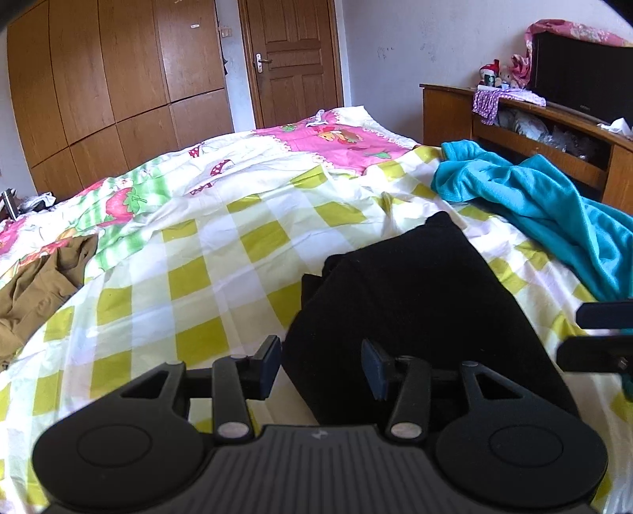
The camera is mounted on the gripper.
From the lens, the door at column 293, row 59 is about 84 in away.
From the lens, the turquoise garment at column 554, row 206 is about 12 in away.
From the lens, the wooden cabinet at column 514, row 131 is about 32 in away.
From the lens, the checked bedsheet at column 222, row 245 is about 15 in away.
